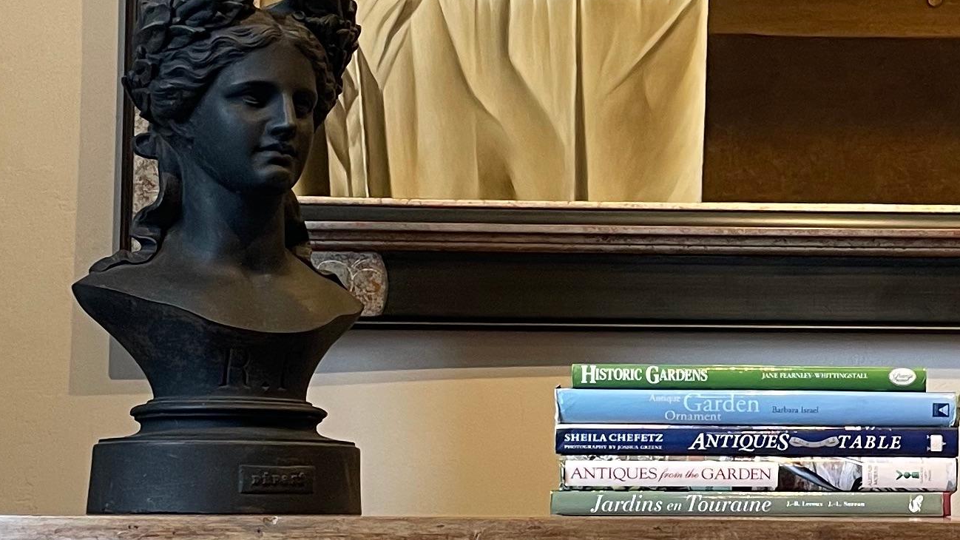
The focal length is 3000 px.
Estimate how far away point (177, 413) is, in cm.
199.5
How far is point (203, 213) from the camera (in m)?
2.015
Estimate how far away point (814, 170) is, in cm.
235.1
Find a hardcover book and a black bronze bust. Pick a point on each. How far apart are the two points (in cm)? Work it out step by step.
Hardcover book: at (748, 405), depth ≈ 194.8 cm
Black bronze bust: at (230, 248), depth ≈ 201.7 cm
Offset in the image plane ≈ 36.8 cm
Depth offset = 201.7 - 194.8 = 6.9 cm
Distance = sqrt(offset in the image plane^2 + depth offset^2) = sqrt(36.8^2 + 6.9^2) = 37.4 cm
